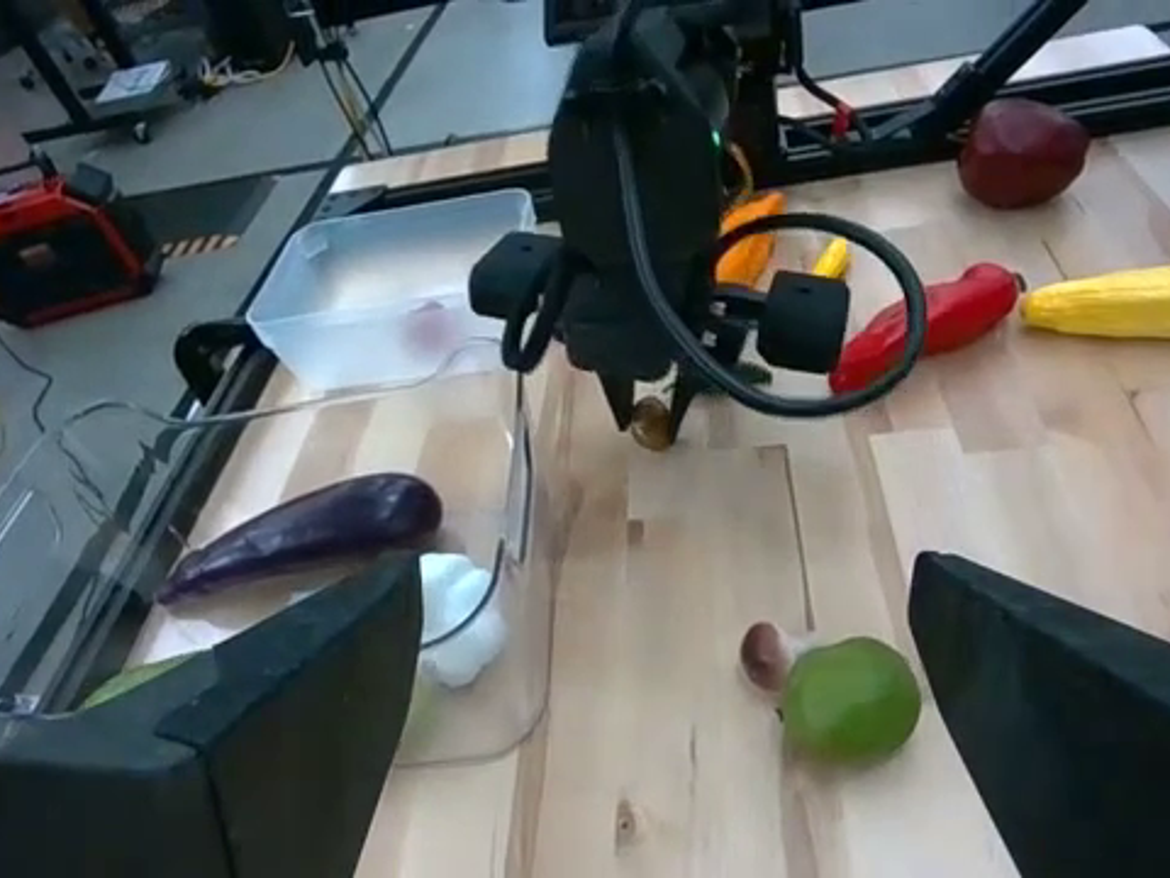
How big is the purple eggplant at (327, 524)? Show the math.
Physical size ~ 14.4 cm
Edge pixels: (180, 562), (438, 496)
Apparent size = sqrt((438 - 180)**2 + (562 - 496)**2) = 266 px
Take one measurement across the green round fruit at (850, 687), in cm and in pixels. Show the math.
Physical size ~ 4.4 cm
Edge pixels: (850, 640), (850, 762)
Apparent size = 762 - 640 = 122 px
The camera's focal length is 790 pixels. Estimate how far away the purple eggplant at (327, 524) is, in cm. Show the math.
Depth = focal length * physical size / apparent size = 790 * 14.4 / 266 = 42.8 cm
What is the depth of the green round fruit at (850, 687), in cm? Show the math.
Depth = focal length * physical size / apparent size = 790 * 4.4 / 122 = 28.5 cm
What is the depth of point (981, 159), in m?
0.520
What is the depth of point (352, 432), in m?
0.516
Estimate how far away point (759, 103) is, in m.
0.584
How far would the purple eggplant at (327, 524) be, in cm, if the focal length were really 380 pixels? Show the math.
Depth = focal length * physical size / apparent size = 380 * 14.4 / 266 = 20.6 cm
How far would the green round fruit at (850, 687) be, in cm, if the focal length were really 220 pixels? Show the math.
Depth = focal length * physical size / apparent size = 220 * 4.4 / 122 = 7.9 cm
